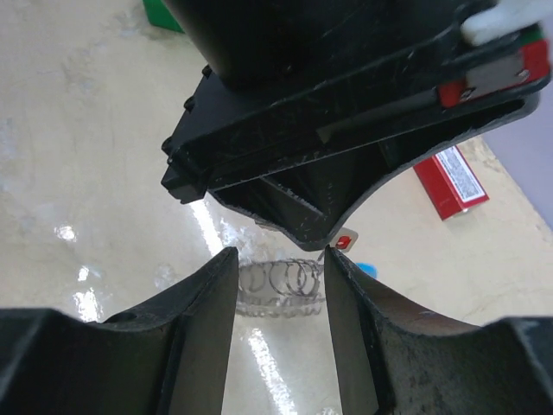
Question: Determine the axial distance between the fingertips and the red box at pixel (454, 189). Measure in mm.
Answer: 222 millimetres.

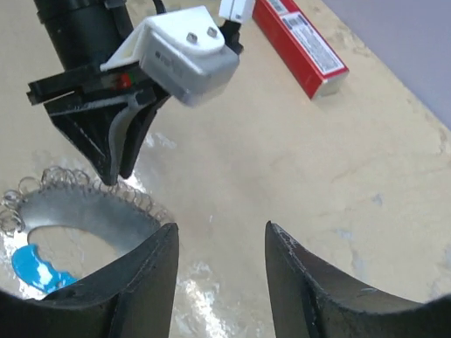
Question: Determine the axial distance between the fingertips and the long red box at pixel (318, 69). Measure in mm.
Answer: 341 millimetres.

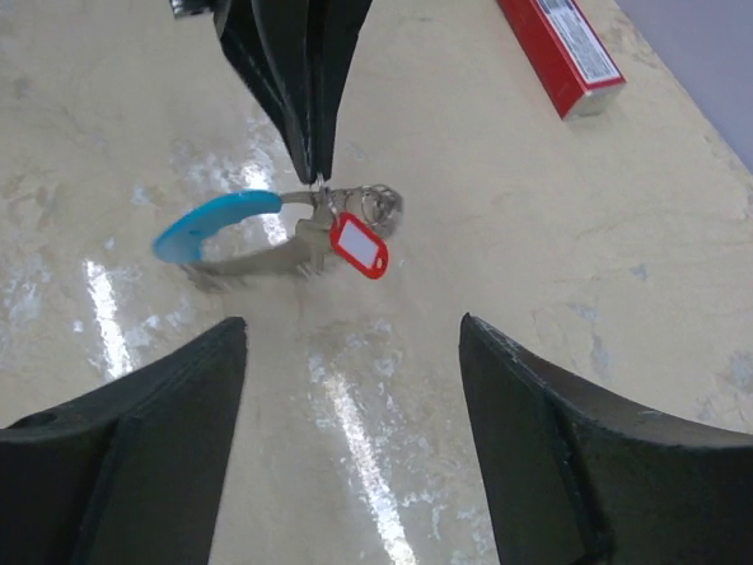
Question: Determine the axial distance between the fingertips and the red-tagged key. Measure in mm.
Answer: 87 millimetres.

